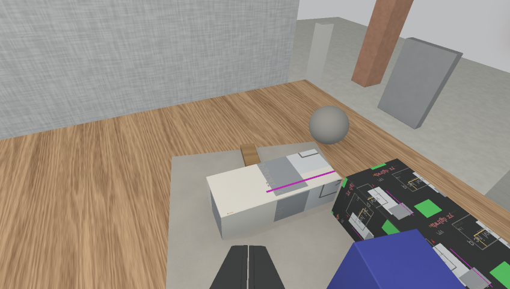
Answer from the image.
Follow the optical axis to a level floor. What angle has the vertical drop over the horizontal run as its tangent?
39 deg
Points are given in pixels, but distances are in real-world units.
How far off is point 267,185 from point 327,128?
13.6 cm
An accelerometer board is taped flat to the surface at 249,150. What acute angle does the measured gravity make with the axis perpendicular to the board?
0 deg
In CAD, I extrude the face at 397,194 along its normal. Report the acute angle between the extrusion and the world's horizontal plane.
90 deg
